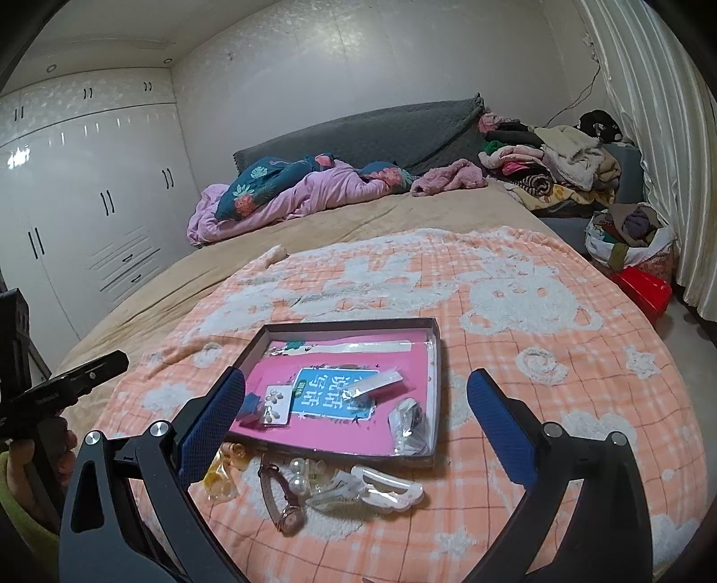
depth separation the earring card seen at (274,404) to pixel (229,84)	1582 mm
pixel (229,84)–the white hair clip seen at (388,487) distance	3130 mm
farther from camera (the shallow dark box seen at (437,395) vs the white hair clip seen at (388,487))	The shallow dark box
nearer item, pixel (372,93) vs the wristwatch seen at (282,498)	The wristwatch seen at (282,498)
